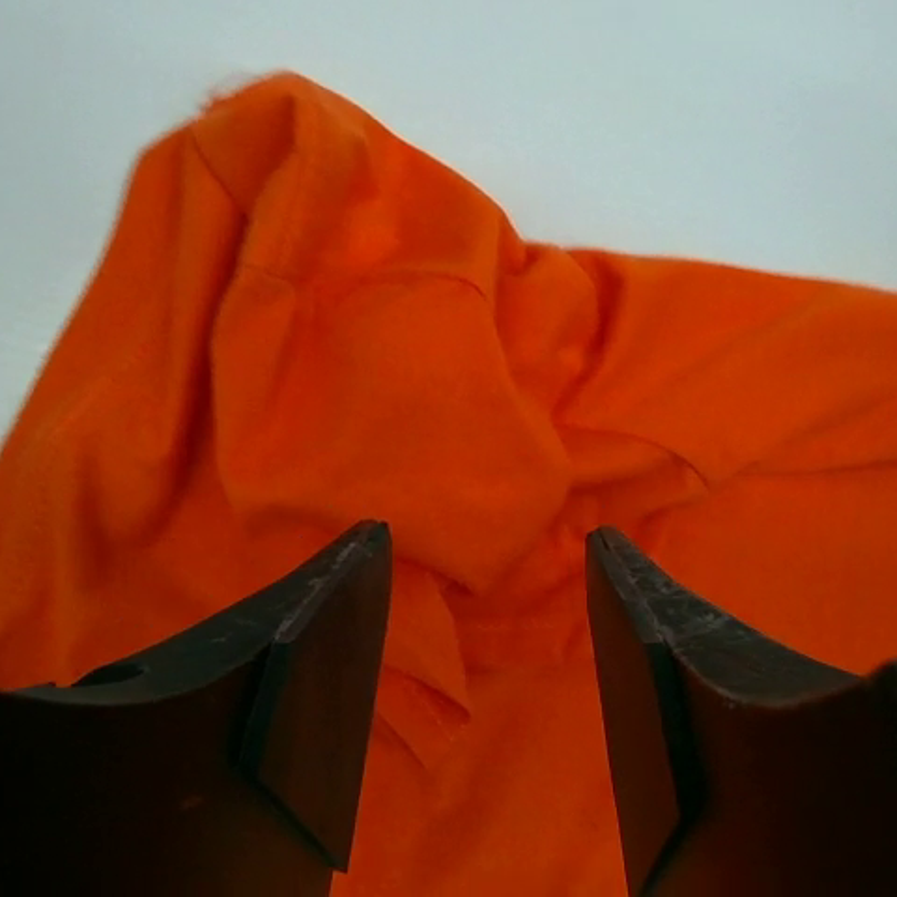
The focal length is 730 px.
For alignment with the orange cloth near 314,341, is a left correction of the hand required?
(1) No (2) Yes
2
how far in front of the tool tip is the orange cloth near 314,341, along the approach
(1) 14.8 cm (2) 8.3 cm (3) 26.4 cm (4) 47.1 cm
2
